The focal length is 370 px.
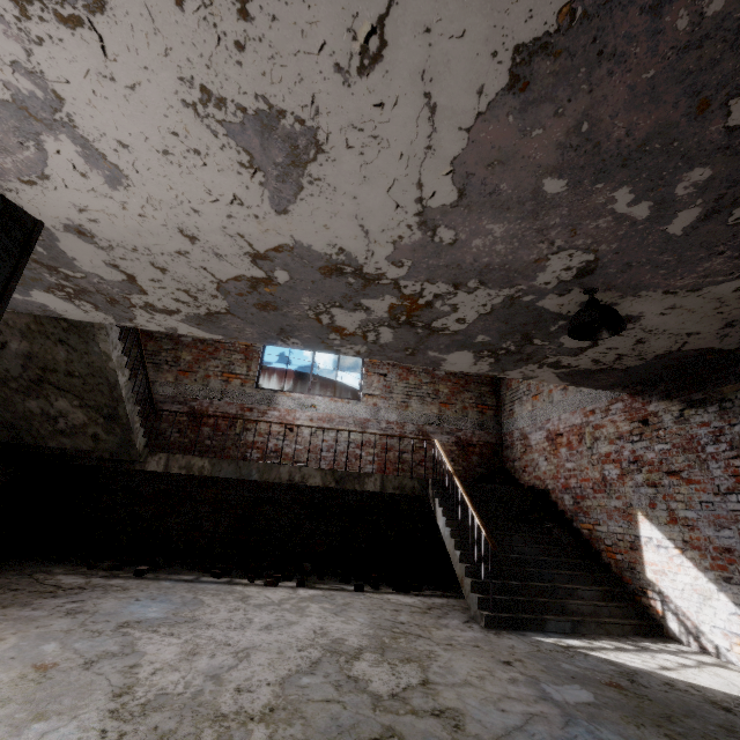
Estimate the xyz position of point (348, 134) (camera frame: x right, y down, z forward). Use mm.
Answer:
(-118, -1293, 2033)

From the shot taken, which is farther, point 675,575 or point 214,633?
point 675,575

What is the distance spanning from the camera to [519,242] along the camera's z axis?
2.73 metres

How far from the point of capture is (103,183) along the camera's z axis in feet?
8.29

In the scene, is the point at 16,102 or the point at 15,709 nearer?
the point at 16,102

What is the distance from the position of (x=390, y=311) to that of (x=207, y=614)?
12.6ft

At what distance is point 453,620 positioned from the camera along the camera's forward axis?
15.1 feet

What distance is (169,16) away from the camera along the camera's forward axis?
159 centimetres

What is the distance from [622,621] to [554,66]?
5.95m

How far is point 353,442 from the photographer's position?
29.0 feet

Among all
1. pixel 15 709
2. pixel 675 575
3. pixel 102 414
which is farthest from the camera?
pixel 102 414

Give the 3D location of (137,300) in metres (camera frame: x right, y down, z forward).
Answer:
(-2.60, -0.78, 4.13)

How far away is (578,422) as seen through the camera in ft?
22.1

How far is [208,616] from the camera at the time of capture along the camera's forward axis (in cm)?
396

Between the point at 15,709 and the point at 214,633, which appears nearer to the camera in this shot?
the point at 15,709

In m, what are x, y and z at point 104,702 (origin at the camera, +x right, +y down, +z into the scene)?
(-1.65, 2.07, 2.30)

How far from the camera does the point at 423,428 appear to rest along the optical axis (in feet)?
30.2

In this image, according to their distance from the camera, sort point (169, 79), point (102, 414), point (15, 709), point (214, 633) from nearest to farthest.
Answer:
point (169, 79)
point (15, 709)
point (214, 633)
point (102, 414)

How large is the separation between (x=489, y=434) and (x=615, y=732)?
7132mm

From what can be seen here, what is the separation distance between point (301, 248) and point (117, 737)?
10.7 feet

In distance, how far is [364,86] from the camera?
179 cm

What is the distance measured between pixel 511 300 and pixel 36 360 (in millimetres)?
6344

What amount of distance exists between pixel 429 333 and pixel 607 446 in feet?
13.0
